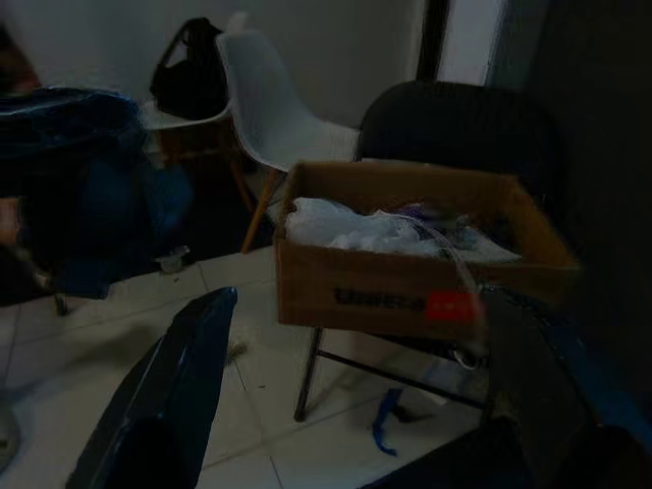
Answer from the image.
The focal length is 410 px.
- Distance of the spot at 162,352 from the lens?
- 7.8 cm
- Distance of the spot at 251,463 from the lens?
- 87.0 cm
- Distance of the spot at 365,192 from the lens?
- 83.4 cm
